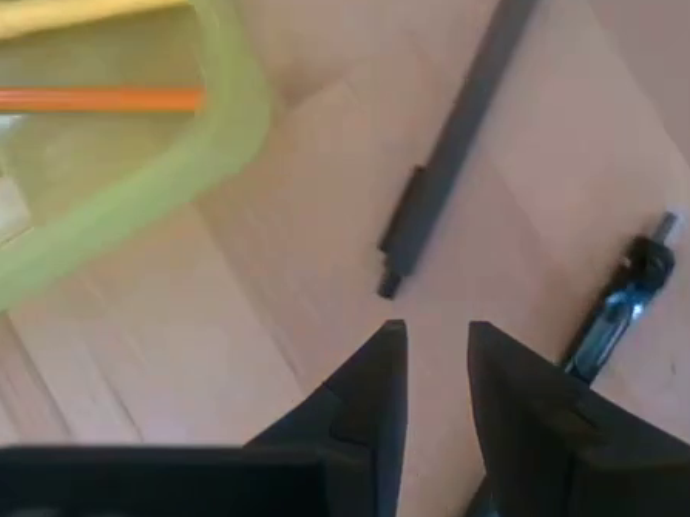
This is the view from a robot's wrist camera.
How far is the spot at x=298, y=269 from me, looking through this camera, in mm?
Answer: approximately 174 millimeters
Find the real distance, not the image one, between the clip pen at x=619, y=307 and the black pen at x=448, y=150. Use mm.
Answer: approximately 69 millimeters
At what distance from the camera does the clip pen at x=619, y=307 appear, in mm?
Answer: approximately 139 millimeters
I need to know: is the black pen at x=448, y=150 nearer the camera than the spot at x=223, y=181 is? Write 1 for yes and 0 for no.
Answer: 1
